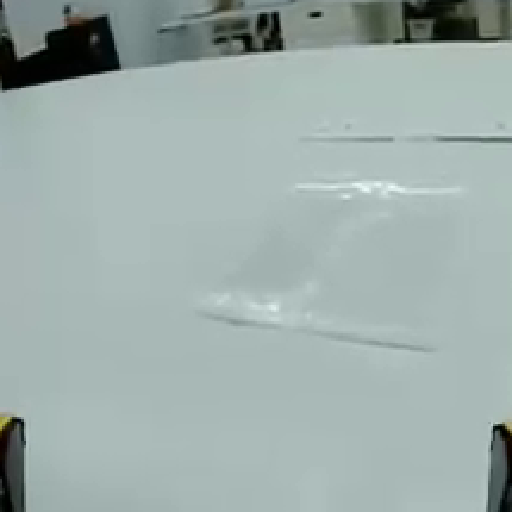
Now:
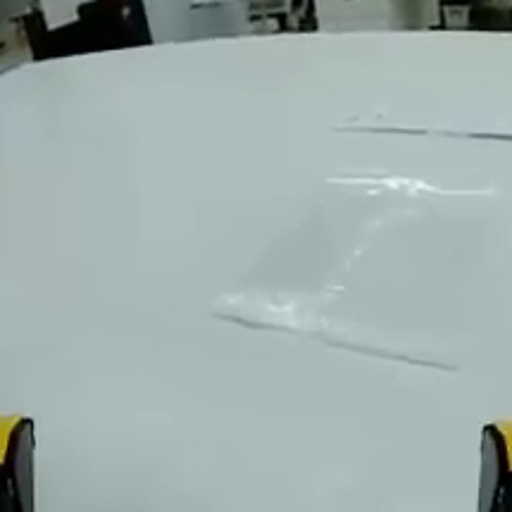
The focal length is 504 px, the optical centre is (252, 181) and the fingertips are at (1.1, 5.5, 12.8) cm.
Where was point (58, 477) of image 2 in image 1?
[51, 480]
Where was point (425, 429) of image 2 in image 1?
[415, 416]
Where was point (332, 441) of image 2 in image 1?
[324, 427]
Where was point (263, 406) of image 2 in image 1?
[254, 397]
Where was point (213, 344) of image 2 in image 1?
[201, 343]
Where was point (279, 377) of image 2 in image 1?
[268, 370]
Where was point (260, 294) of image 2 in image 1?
[245, 294]
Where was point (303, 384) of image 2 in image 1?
[292, 375]
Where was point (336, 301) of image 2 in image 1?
[319, 297]
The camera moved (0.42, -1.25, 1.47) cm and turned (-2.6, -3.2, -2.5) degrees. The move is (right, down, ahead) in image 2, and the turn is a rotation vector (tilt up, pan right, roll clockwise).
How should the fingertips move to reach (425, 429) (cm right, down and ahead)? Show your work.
Same point in image 1: (415, 416)
Lens distortion: too large to triangulate
Depth by eye ≈ 22.9 cm
Right of the camera ≈ 9.0 cm
Down from the camera ≈ 13.0 cm
Offset = (right, down, depth) - fingertips = (9.0, 13.0, 22.9) - (1.1, 5.5, 12.8) = (7.9, 7.5, 10.1) cm
Between the fingers? no
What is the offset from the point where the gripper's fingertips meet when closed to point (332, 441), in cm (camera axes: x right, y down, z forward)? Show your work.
Same point in image 1: (324, 427)
Lens distortion: too large to triangulate
Depth by eye ≈ 23.5 cm
Right of the camera ≈ 4.2 cm
Down from the camera ≈ 13.6 cm
Offset = (right, down, depth) - fingertips = (4.2, 13.6, 23.5) - (1.1, 5.5, 12.8) = (3.1, 8.1, 10.7) cm
Between the fingers? no
